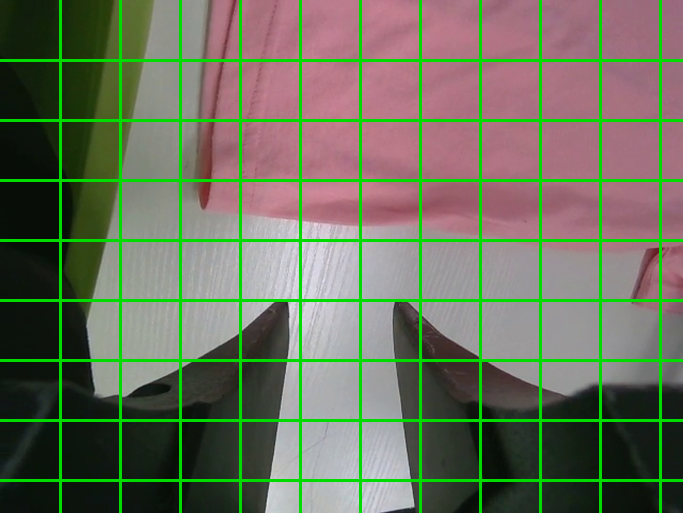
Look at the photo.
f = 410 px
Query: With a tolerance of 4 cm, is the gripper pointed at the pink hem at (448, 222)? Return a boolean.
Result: False
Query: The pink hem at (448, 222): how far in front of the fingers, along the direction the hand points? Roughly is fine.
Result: 10 cm
